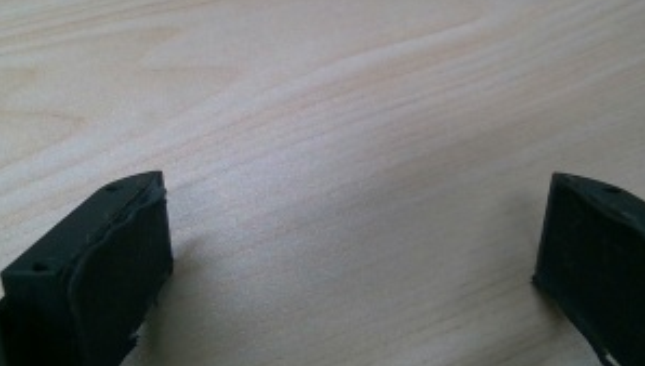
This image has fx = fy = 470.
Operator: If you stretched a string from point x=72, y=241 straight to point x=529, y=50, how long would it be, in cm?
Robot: They're about 13.3 cm apart.
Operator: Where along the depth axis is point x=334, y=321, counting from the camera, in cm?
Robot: About 10.7 cm.
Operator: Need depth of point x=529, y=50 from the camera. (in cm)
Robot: The camera is 14.2 cm from point x=529, y=50.
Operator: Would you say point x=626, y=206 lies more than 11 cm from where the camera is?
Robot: no
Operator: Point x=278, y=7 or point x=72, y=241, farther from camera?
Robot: Looks like point x=278, y=7.
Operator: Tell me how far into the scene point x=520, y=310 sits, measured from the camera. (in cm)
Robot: The camera is 11.2 cm from point x=520, y=310.
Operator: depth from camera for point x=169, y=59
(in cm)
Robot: 13.4 cm.
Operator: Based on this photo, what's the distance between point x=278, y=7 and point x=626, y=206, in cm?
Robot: approx 11.1 cm
